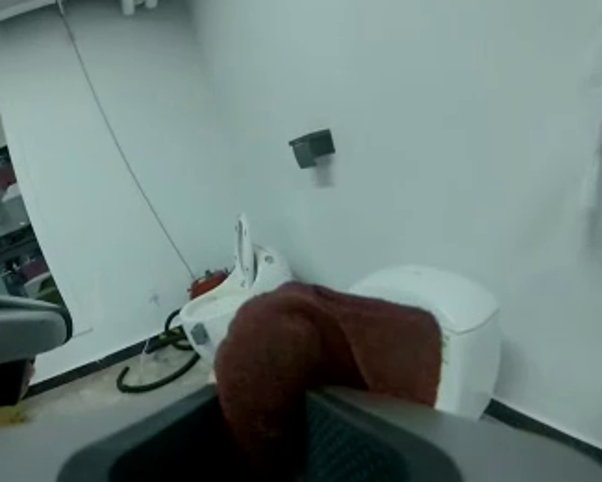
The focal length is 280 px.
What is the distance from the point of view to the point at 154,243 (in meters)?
1.841

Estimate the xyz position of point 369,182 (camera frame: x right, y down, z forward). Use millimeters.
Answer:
(263, -221, 1050)

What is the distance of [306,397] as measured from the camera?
0.324 ft

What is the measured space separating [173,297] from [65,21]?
2317mm

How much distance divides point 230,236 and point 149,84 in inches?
51.81

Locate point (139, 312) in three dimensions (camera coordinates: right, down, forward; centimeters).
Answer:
(-119.8, 54.1, 182.7)

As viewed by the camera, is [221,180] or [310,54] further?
[221,180]

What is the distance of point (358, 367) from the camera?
0.106 meters

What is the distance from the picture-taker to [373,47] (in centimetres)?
79.0

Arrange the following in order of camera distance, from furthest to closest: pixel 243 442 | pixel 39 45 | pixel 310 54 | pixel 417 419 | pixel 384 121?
pixel 39 45 → pixel 310 54 → pixel 384 121 → pixel 243 442 → pixel 417 419

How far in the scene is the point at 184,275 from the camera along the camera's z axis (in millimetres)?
1965

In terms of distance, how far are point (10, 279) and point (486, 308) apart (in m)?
2.713

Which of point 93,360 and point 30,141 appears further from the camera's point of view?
point 93,360

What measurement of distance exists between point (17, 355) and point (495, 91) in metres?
0.900

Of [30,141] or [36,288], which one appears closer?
[30,141]

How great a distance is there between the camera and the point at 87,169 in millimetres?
1557

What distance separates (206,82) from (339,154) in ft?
4.771

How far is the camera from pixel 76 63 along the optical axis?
1.411 meters

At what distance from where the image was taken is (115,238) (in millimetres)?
1699

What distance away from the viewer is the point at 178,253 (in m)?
1.931

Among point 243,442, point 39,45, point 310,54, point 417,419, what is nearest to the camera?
point 417,419

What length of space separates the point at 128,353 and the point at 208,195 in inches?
54.06

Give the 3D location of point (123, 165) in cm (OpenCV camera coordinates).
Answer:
(-123.6, -54.2, 167.7)
